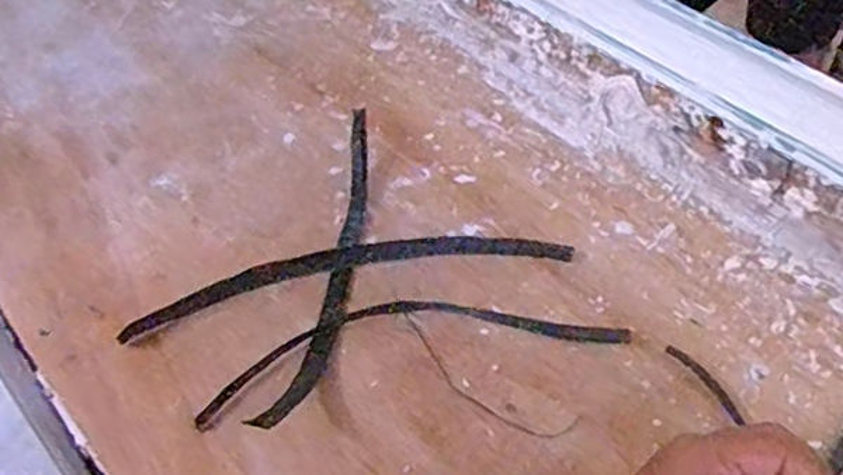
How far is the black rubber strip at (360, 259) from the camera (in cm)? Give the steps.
Edge pixels: (120, 334), (572, 248)
Actual size ≈ 31.2 cm
Apparent size = √((572 - 120)² + (334 - 248)²) = 460 px
Focal length ≈ 810 px
Distance = focal length × actual size / apparent size = 810 × 31.2 / 460 = 54.9 cm
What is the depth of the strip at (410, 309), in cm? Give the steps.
Edge pixels: (195, 419), (631, 330)
Actual size ≈ 28.4 cm
Apparent size = √((631 - 195)² + (419 - 330)²) = 445 px
Distance = focal length × actual size / apparent size = 810 × 28.4 / 445 = 51.7 cm
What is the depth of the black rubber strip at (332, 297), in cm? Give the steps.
Edge pixels: (365, 109), (254, 427)
Actual size ≈ 22.5 cm
Apparent size = √((365 - 254)² + (427 - 109)²) = 337 px
Distance = focal length × actual size / apparent size = 810 × 22.5 / 337 = 54.1 cm
